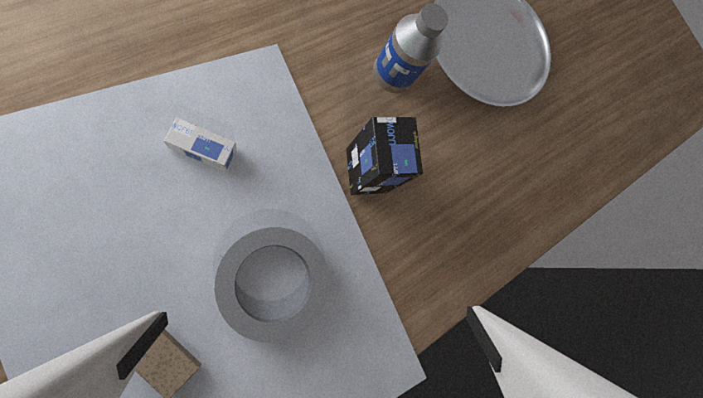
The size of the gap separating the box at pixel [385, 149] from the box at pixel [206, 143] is 12.5 centimeters.
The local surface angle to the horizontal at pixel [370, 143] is 89°.
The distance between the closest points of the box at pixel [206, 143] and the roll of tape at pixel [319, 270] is 7.3 centimeters.
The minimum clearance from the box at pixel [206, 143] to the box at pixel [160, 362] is 16.6 centimeters.
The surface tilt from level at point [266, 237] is 0°.
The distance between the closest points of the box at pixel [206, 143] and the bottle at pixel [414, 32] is 19.4 centimeters.
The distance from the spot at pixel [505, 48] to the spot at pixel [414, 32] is 22.1 centimeters.
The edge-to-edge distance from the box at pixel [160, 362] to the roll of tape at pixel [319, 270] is 4.4 centimeters.
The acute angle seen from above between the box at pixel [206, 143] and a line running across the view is 20°.
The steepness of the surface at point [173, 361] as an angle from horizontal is 0°.
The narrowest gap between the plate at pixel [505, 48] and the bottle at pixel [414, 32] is 3.0 centimeters.
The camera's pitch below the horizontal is 72°.
